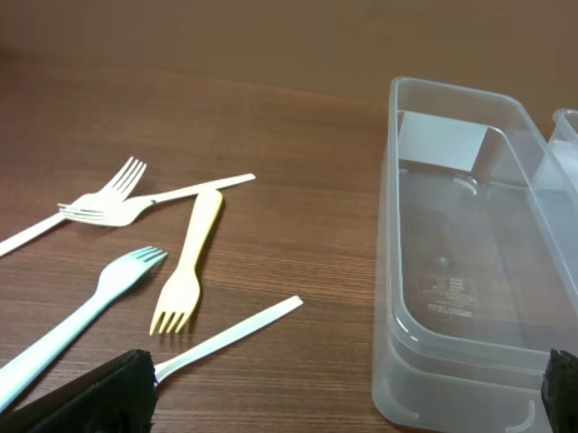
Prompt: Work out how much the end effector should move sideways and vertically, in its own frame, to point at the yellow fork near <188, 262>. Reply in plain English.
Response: To center the yellow fork near <188, 262> on the tool axis, the gripper moves 12.2 centimeters left and 8.6 centimeters down.

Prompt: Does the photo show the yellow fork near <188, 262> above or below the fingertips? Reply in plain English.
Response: The yellow fork near <188, 262> appears above the fingertips in the photo.

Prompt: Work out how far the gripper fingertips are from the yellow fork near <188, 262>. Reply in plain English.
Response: From the end effector fingertips to the yellow fork near <188, 262> it is 24.1 centimeters.

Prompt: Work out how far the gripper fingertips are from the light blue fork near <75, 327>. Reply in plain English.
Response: From the end effector fingertips to the light blue fork near <75, 327> it is 23.6 centimeters.

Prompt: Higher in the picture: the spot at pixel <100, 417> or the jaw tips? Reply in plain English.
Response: In the picture, the jaw tips appear higher than the spot at pixel <100, 417>.

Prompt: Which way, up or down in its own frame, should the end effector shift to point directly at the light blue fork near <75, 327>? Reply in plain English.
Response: In the end effector's frame, the vertical direction toward the light blue fork near <75, 327> is down.

